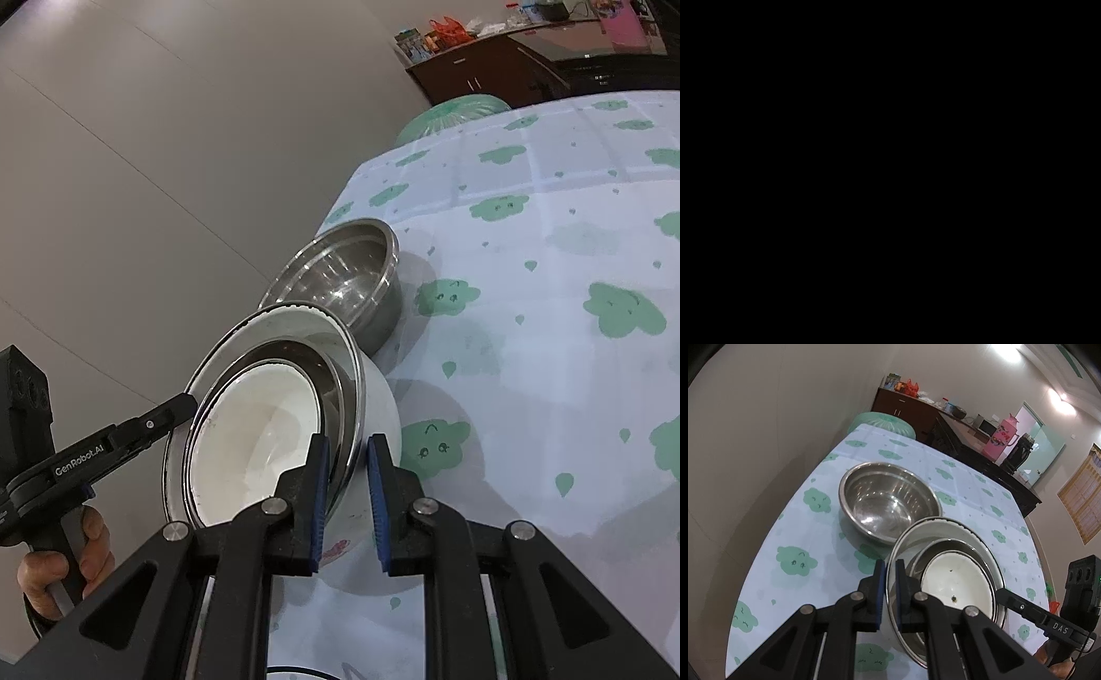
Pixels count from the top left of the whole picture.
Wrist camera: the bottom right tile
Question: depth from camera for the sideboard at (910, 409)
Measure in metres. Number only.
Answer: 2.242

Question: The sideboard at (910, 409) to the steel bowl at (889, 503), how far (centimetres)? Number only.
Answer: 252.5

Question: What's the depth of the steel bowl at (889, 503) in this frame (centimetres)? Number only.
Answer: 32.3

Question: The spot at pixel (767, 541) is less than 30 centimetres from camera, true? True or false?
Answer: true

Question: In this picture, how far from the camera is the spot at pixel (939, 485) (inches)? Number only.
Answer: 17.8

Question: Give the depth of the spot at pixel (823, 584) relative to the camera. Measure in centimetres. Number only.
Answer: 19.2

